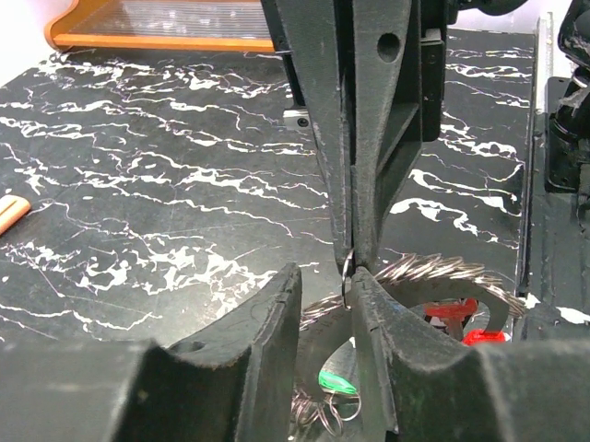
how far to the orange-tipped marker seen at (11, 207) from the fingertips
Something like 0.386 meters.

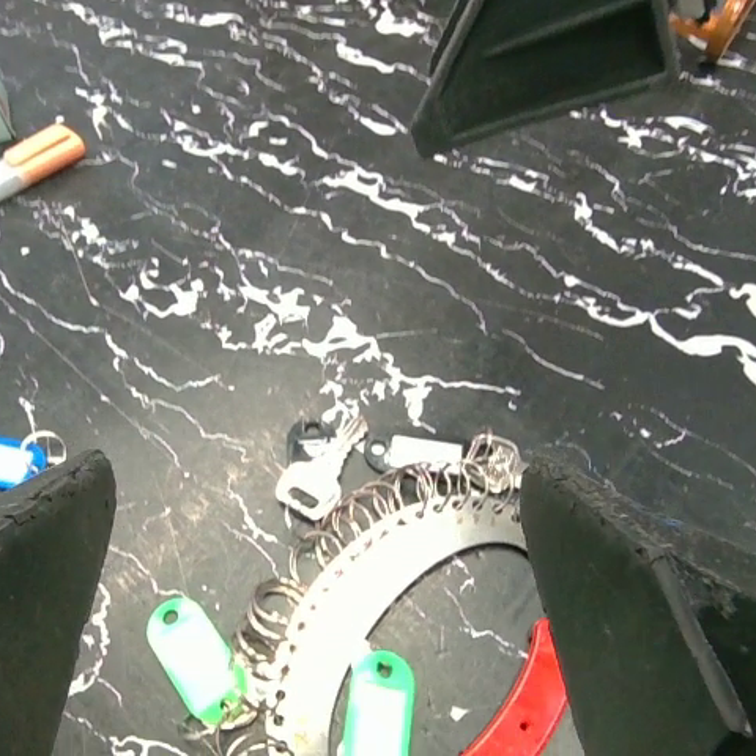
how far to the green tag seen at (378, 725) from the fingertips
Something like 0.125 meters.

